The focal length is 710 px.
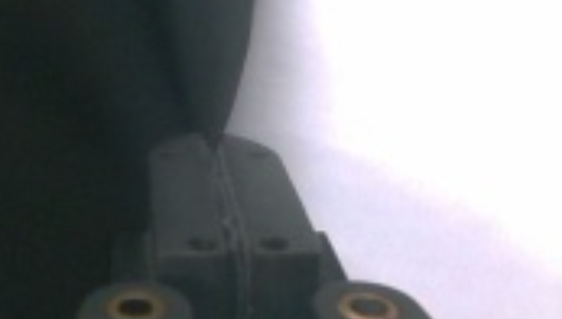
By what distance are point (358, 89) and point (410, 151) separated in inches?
0.68

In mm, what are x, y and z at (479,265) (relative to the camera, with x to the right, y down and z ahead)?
(38, 21, 148)

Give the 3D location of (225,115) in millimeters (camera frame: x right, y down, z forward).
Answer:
(-12, -9, 147)

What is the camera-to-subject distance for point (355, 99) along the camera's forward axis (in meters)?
0.159

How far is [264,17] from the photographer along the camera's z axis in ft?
0.541

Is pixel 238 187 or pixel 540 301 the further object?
pixel 540 301

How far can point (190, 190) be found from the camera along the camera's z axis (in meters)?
0.092

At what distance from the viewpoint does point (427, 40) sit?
16.4 cm

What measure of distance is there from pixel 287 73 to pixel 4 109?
0.205ft

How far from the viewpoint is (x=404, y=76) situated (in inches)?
6.35

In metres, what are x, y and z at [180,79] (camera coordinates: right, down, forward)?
(-0.021, -0.017, 0.147)

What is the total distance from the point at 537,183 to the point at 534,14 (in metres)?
0.039

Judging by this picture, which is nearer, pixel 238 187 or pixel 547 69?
pixel 238 187

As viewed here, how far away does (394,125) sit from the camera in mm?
157

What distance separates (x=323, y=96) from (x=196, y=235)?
8.3 cm

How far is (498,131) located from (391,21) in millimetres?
33

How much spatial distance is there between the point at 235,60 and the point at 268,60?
0.52 inches

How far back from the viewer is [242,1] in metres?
0.153

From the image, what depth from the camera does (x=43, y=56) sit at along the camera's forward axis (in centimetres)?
14.8

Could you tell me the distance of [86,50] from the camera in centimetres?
14.8
